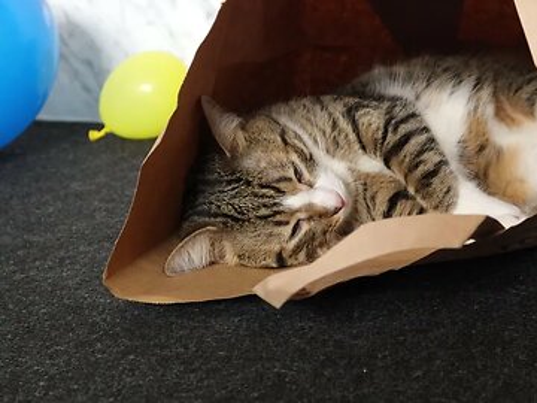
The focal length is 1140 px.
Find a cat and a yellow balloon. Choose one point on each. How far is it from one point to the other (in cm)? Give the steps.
Cat: at (399, 158), depth ≈ 98.3 cm
Yellow balloon: at (140, 96), depth ≈ 119.0 cm
Offset across the image ≈ 27.1 cm
Depth offset = 119.0 - 98.3 = 20.7 cm
Straight-line distance = sqrt(offset across the image^2 + depth offset^2) = sqrt(27.1^2 + 20.7^2) = 34.1 cm
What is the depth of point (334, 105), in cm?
101.3
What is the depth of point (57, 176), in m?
1.216
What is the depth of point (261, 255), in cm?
95.4
